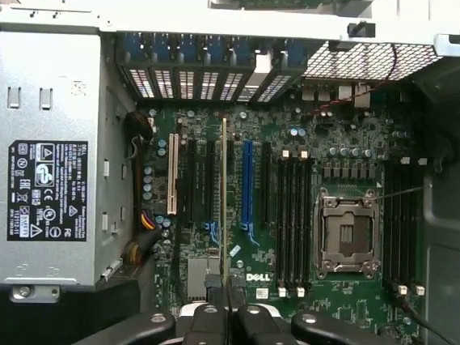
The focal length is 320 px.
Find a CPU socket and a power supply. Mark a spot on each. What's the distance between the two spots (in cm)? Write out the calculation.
CPU socket: at (344, 234), depth ≈ 35.9 cm
Power supply: at (46, 193), depth ≈ 20.3 cm
Gap in the image plane ≈ 26.5 cm
Depth gap = 35.9 − 20.3 = 15.6 cm
Straight-line distance = √(gap in the image plane² + depth gap²) = √(26.5² + 15.6²) = 30.8 cm
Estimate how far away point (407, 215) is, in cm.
36.4
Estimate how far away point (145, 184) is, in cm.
34.8
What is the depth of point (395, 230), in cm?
36.3
